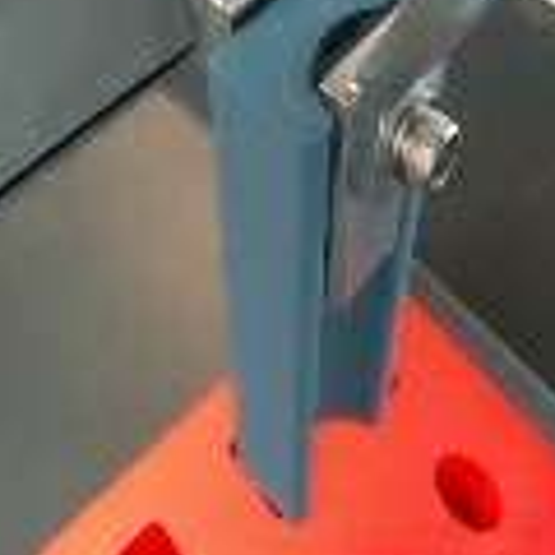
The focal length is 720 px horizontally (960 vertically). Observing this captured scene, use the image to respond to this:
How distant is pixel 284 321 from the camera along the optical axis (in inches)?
5.68

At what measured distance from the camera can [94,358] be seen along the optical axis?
1.501ft

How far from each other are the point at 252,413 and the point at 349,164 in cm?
6.9

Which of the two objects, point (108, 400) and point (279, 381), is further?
point (108, 400)

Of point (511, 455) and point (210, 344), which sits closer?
point (511, 455)

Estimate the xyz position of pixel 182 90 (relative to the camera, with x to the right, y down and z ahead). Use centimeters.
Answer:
(-7.5, -11.0, 58.1)

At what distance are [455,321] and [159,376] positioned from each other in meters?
0.193

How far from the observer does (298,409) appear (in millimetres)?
160

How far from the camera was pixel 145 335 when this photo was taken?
1.529 ft

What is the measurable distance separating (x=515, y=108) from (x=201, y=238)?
8.49 inches

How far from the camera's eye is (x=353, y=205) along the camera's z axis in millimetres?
129

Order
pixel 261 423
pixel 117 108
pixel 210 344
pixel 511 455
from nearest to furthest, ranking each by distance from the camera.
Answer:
1. pixel 261 423
2. pixel 511 455
3. pixel 210 344
4. pixel 117 108

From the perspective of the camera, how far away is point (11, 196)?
52.7cm

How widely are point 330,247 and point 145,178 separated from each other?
1.368ft

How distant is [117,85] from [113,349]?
0.607 ft

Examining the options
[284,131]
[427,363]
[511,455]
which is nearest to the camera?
[284,131]

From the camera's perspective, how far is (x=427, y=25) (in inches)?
4.32

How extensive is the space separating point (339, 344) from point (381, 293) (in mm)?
16

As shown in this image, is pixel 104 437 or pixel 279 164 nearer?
pixel 279 164

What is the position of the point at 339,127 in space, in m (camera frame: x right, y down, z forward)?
(0.010, -0.018, 0.118)

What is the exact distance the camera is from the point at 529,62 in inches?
15.34

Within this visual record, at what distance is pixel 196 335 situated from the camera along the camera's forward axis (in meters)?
0.466

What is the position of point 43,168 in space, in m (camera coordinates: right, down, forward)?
(-0.173, -0.060, 0.540)
